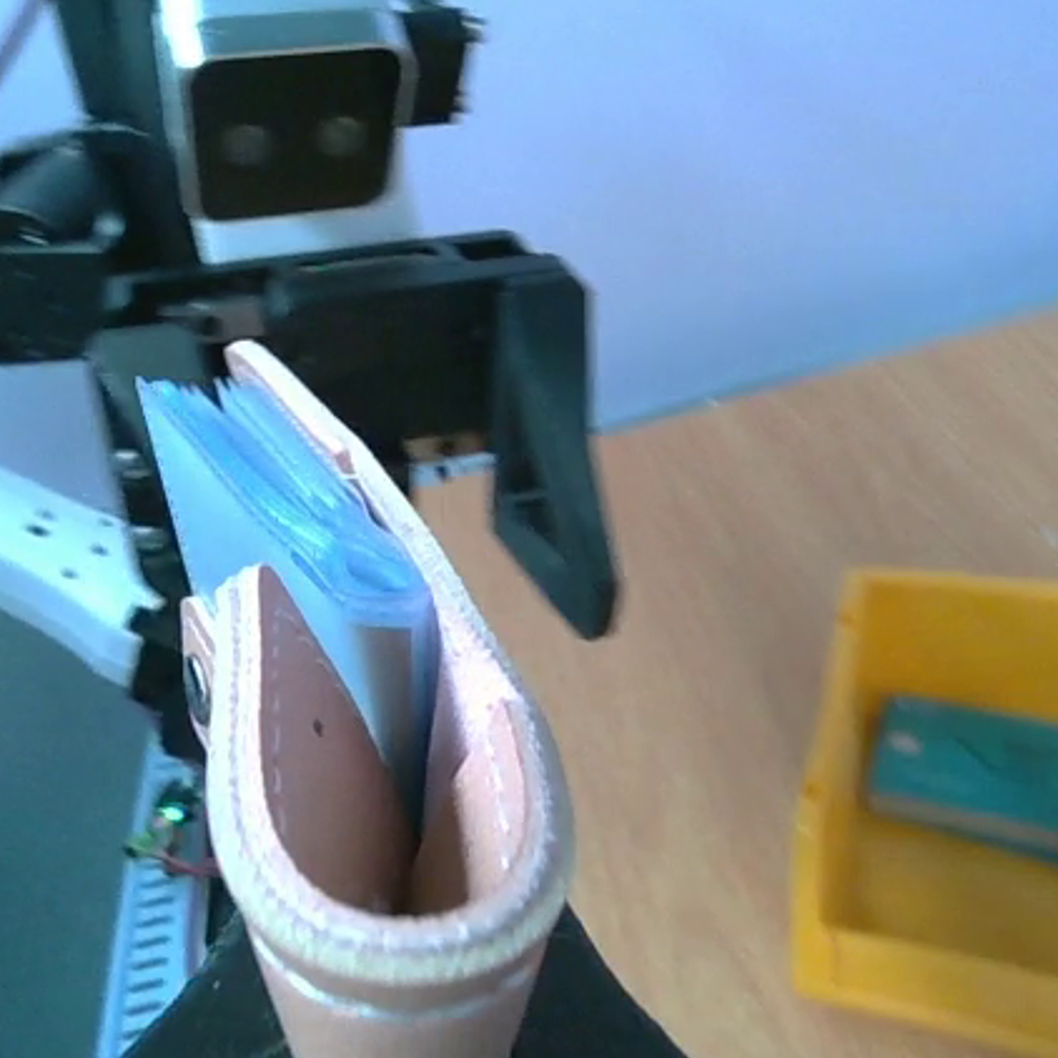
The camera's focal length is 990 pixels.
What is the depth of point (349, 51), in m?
0.171
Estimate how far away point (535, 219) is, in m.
0.694
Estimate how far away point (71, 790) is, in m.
0.586
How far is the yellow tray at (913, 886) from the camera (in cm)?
38.4
